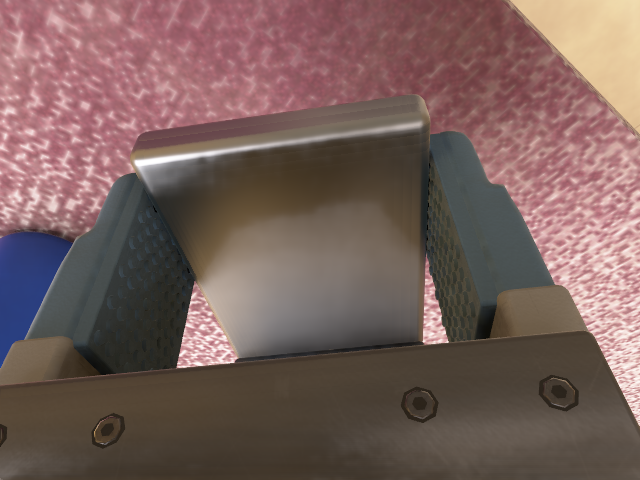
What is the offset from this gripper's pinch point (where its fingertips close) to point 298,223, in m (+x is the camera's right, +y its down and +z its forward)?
(0.001, 0.005, -0.010)

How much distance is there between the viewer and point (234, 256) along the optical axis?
130 millimetres

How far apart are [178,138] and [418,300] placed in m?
0.087

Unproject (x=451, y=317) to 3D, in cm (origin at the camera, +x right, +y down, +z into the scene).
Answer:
(3.0, 1.8, 10.6)

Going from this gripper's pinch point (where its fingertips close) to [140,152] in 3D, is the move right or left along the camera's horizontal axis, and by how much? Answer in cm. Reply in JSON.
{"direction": "left", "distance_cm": 3.5}

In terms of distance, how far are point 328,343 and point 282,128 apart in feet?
0.289

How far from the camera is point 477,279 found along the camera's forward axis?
8.2cm

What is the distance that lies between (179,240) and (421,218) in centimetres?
6.5

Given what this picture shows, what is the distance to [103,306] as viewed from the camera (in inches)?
3.59

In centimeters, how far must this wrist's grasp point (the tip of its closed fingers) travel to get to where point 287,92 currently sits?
10.0

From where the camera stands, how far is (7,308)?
23.2cm

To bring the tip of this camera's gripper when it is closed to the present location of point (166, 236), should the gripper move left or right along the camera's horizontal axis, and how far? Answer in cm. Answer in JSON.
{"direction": "left", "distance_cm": 3.5}

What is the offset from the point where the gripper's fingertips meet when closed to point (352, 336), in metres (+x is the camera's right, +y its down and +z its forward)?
(0.018, 0.043, 0.031)

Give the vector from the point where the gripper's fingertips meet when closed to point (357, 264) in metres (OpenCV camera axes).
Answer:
(0.017, 0.017, 0.003)

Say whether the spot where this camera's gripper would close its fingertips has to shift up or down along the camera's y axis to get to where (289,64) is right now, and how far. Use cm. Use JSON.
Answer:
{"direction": "up", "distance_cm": 6.7}

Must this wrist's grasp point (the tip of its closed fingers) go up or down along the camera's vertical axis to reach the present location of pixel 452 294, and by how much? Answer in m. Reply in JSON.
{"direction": "down", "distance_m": 0.021}

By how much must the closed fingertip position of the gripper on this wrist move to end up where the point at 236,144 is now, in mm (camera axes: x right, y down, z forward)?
(-12, -12, -27)

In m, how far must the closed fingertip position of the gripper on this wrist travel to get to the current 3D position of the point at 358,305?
0.040

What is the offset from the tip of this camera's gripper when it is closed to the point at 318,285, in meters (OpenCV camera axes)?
(0.006, 0.023, 0.009)

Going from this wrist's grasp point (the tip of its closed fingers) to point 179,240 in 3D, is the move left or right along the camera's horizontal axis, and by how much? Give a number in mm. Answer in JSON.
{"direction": "left", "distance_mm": 32}
